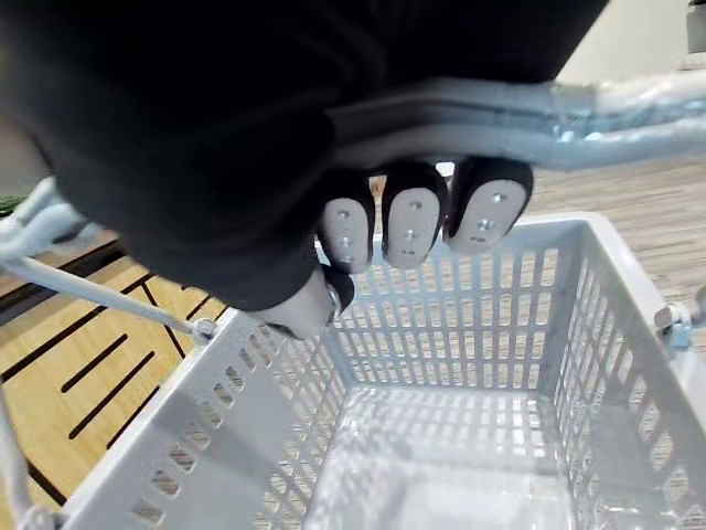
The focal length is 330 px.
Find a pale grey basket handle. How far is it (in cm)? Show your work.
Pixel: (596, 105)
Edge pixels: (517, 85), (520, 161)
Size in the image = sqrt((520 - 517)^2 + (161 - 85)^2) = 76 px
Physical size ≈ 1.4 cm
Depth = focal length * physical size / size in the image = 330 * 1.4 / 76 = 6.1 cm
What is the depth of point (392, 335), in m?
0.355
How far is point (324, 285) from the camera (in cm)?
9.9
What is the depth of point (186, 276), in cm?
7.0
